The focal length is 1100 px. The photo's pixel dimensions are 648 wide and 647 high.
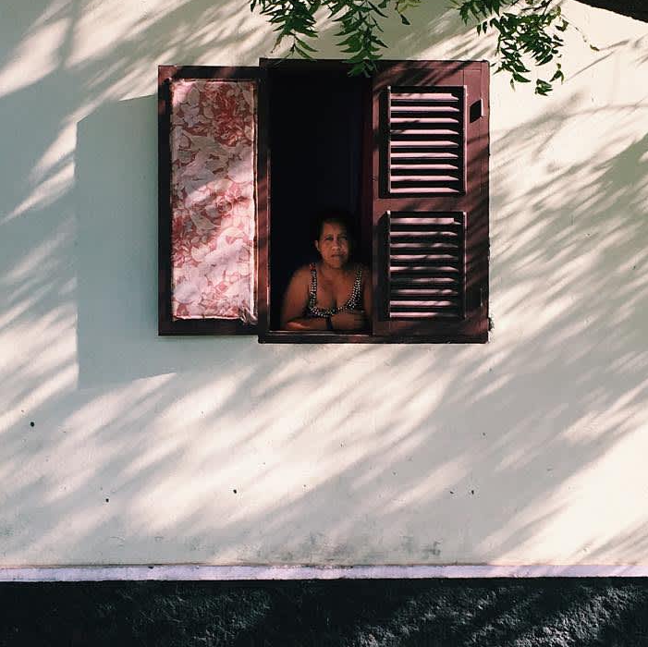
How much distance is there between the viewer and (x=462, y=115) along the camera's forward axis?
5.33 m

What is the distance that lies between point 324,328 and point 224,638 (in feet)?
5.17

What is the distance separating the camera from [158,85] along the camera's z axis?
5253mm

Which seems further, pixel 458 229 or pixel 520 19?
pixel 458 229

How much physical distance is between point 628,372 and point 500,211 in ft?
3.31

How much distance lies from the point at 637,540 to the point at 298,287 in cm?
210

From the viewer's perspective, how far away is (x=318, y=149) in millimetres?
7349

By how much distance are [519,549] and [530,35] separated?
2.43m

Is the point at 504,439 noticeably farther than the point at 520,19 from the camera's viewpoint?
Yes

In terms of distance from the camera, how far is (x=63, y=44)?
528cm

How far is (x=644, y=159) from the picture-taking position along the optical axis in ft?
17.7

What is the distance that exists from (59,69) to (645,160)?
2875 millimetres

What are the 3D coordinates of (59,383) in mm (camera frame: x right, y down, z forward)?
(-1271, 287, 5293)

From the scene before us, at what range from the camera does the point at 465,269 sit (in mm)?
5338

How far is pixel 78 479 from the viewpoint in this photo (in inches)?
208

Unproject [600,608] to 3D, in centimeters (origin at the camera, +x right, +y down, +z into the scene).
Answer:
(134, 138, 534)

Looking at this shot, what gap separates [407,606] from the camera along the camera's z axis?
5289 mm

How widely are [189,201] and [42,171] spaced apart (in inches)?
28.4

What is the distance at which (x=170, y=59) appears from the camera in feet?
17.4

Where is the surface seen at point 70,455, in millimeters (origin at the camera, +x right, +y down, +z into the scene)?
(-1217, 633, 5289)

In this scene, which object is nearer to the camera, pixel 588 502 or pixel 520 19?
pixel 520 19
